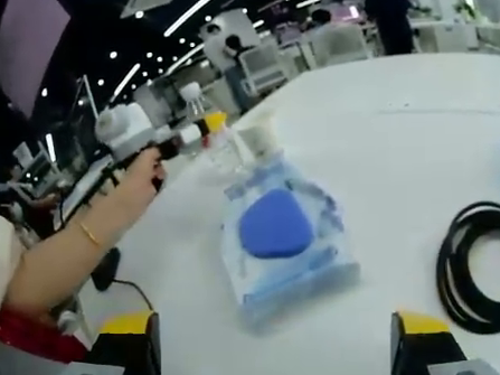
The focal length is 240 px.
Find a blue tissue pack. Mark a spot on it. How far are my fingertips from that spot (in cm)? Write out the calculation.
Where the fingertips would meet: at (293, 308), depth ≈ 12.8 cm
Blue tissue pack: at (286, 255), depth ≈ 21.9 cm
Ahead = object depth - fingertip depth = 21.9 - 12.8 = 9.1 cm
Right of the fingertips ≈ 0.1 cm
Down from the fingertips ≈ -1.4 cm
Distance = sqrt(ahead^2 + right^2 + down^2) = sqrt(9.1^2 + 0.1^2 + (-1.4)^2) = 9.2 cm
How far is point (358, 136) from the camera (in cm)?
34.3
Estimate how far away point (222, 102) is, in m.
4.29
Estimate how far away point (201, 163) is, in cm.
54.4
